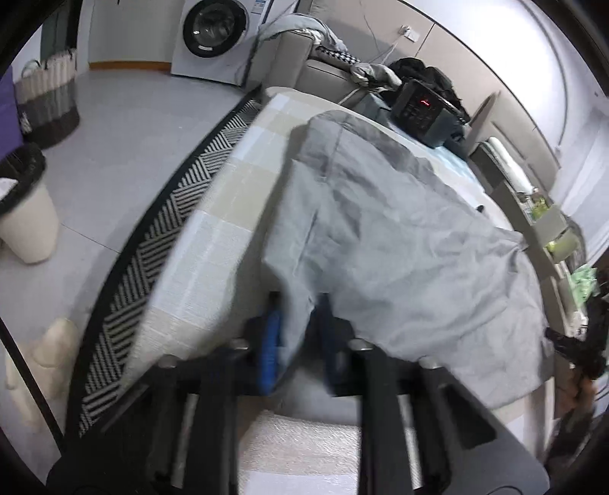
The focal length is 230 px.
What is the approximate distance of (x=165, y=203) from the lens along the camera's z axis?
2.333 ft

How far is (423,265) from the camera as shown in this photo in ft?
0.630

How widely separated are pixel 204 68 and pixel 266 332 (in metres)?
1.934

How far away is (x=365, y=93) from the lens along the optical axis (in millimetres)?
1174

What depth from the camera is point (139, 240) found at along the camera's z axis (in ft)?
1.970

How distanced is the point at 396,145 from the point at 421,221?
12.4 cm

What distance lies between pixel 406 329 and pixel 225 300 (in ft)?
0.422

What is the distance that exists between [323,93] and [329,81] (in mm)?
90

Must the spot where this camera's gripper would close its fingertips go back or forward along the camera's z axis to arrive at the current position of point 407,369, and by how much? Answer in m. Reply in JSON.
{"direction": "back", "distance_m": 0.064}

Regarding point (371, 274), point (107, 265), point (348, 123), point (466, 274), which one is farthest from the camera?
point (107, 265)

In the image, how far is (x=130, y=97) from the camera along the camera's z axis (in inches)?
41.47

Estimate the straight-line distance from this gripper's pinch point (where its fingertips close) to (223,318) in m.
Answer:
0.046

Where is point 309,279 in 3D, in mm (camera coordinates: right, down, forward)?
(7, 26, 148)

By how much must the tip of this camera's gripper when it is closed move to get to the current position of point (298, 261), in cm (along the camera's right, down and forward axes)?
(0.1, -2.0, 2.1)

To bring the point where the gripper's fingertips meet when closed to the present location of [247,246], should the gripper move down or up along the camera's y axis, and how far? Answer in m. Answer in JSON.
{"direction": "up", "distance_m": 0.030}

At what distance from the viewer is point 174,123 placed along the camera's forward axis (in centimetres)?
100.1

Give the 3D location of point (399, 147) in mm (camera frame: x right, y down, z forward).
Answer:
(142, -128, 285)

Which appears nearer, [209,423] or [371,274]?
[209,423]

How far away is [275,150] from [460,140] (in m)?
1.336

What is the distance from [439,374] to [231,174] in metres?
0.209

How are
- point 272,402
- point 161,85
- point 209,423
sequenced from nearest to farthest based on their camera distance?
point 209,423, point 272,402, point 161,85

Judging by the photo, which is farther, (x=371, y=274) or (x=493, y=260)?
(x=493, y=260)

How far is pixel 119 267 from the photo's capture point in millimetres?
531

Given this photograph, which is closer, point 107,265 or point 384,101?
point 107,265

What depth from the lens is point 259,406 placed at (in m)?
0.109

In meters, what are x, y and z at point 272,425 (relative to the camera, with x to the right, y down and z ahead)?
(-0.015, 0.109, 0.104)

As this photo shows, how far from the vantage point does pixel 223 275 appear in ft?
0.479
